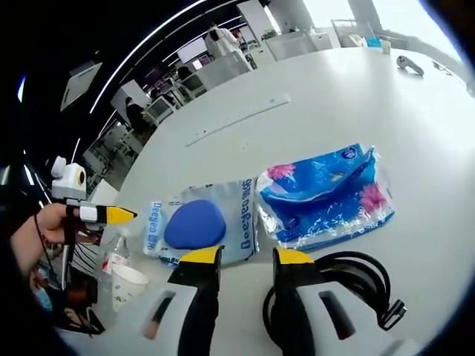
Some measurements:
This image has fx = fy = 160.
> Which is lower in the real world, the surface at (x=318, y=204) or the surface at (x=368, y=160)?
the surface at (x=318, y=204)
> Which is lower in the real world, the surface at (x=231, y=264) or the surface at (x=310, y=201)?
the surface at (x=231, y=264)
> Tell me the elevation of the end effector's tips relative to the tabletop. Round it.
approximately 0.03 m
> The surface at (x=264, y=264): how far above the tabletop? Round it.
approximately 0.00 m
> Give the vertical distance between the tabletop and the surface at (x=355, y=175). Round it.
approximately 0.03 m
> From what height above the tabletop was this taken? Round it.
approximately 0.16 m
